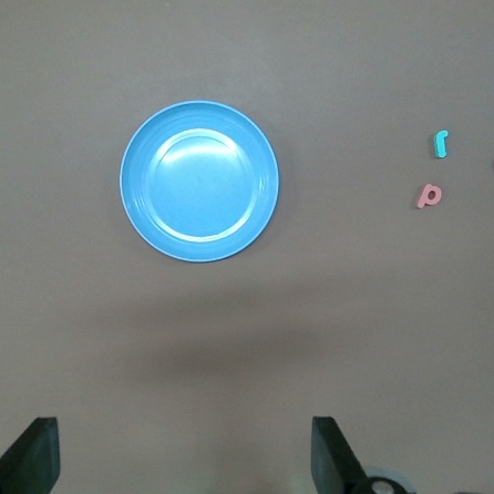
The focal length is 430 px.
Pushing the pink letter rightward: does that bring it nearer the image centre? no
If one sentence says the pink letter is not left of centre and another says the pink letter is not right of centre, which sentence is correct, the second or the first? the first
